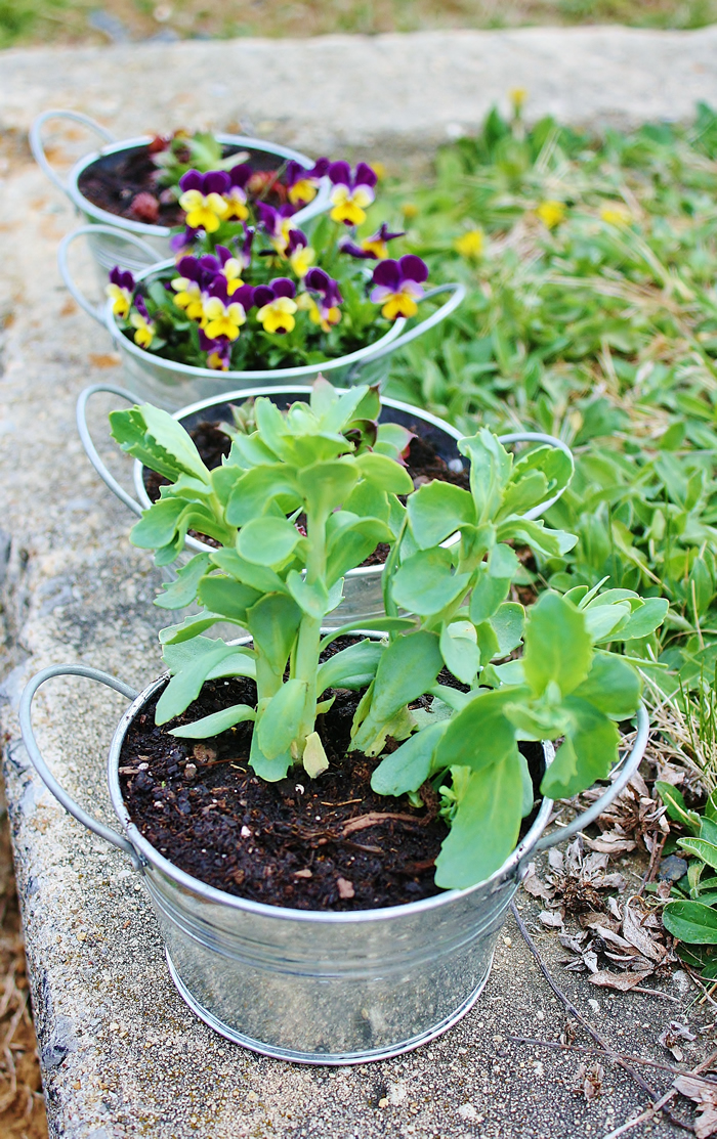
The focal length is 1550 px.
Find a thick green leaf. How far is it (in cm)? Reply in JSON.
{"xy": [483, 825], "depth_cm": 51.6}
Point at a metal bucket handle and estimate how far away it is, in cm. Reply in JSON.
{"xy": [42, 764], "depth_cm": 55.9}
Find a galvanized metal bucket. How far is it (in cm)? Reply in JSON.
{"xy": [315, 951], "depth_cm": 52.1}
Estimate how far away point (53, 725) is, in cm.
71.7
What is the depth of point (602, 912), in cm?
64.8
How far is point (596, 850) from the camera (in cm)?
67.5
